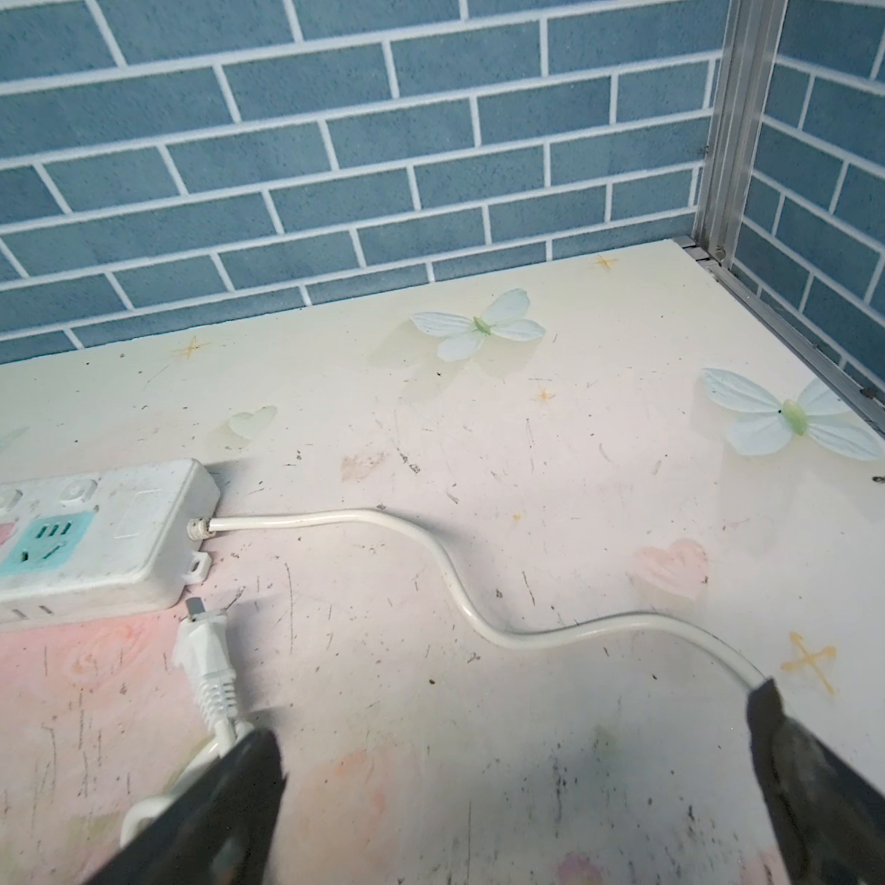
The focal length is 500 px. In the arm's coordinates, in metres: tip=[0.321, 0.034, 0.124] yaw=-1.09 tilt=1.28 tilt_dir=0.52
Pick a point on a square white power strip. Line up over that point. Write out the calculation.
Square white power strip: pixel (68, 548)
Going straight down, the gripper lands at: (549, 870)
Error right in the image ≈ -0.235 m
Error up in the image ≈ 0.117 m
Image right, in the arm's axes = (cos(yaw), sin(yaw)) = (cos(-1.09), sin(-1.09)) = (0.462, -0.887)
Image up, in the arm's axes = (-sin(yaw), cos(yaw)) = (0.887, 0.462)
Move = error right · image right + error up · image up = -0.235 · (0.462, -0.887) + 0.117 · (0.887, 0.462) = (-0.005, 0.262) m
Goal = tip + move = (0.321, 0.034) + (-0.005, 0.262) = (0.316, 0.296) m
Distance to move = √((-0.005)² + 0.262²) = 0.262 m
Lined up to begin with (within 0.02 m)? 0.262 ≥ 0.02, so no
